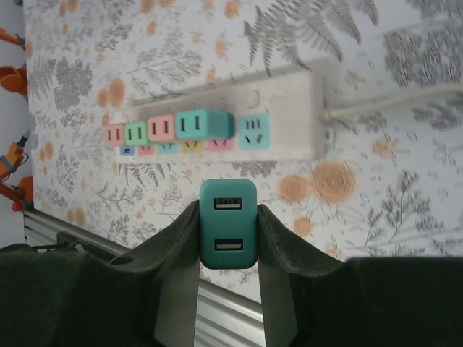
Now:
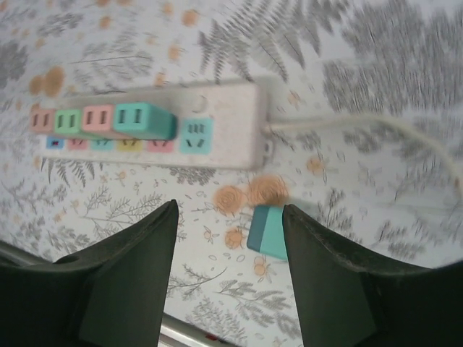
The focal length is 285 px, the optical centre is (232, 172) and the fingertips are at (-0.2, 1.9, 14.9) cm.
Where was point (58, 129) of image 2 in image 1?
[129, 141]
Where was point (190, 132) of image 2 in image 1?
[248, 128]
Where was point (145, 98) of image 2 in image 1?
[201, 100]
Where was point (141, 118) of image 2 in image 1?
[201, 125]
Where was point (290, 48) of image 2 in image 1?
[342, 22]
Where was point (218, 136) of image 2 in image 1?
[275, 130]
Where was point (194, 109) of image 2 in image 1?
[248, 105]
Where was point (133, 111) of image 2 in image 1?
[192, 119]
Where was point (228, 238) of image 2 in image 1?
[297, 226]
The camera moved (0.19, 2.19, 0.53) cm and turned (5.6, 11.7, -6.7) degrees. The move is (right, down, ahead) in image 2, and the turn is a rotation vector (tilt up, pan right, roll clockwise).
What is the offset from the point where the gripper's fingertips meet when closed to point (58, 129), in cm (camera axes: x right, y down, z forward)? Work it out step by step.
Match in image 1: (129, 141)
Lens distortion: small
With the camera's turn undone = (129, 141) rotated by (-5.6, -11.7, 6.7) degrees = (61, 151)
Parallax in y = 151 - 129 = 22 px
Pixels from centre = 151 - 172 = -21 px
Depth = (focal length * move down - pixels from centre * move ahead) / parallax = (285 * 2.19 - (-21) * 0.53) / 22 = (624.15 - (-11.13)) / 22 = 635.28 / 22 = 28.9 cm
Right of the camera ≈ -17.9 cm
Down from the camera ≈ -4.4 cm
Offset = (right, down, depth) - fingertips = (-17.9, -4.4, 28.9) - (-0.2, 1.9, 14.9) = (-17.7, -6.3, 14.0) cm
Is that point where the fingertips would close? no
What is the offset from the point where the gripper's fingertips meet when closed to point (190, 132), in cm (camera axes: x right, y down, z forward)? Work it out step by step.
Match in image 1: (248, 128)
Lens distortion: small
With the camera's turn undone = (248, 128) rotated by (-5.6, -11.7, 6.7) degrees = (193, 155)
Parallax in y = 155 - 132 = 23 px
Pixels from centre = 155 - 172 = -17 px
Depth = (focal length * move down - pixels from centre * move ahead) / parallax = (285 * 2.19 - (-17) * 0.53) / 23 = (624.15 - (-9.01)) / 23 = 633.16 / 23 = 27.5 cm
Right of the camera = (x - centre x) * depth / focal length = (190 - 232) * 27.5 / 285 = -4.1 cm
Down from the camera = (y - centre y) * depth / focal length = (132 - 172) * 27.5 / 285 = -3.9 cm
Offset = (right, down, depth) - fingertips = (-4.1, -3.9, 27.5) - (-0.2, 1.9, 14.9) = (-3.9, -5.8, 12.6) cm
Is that point where the fingertips would close? no
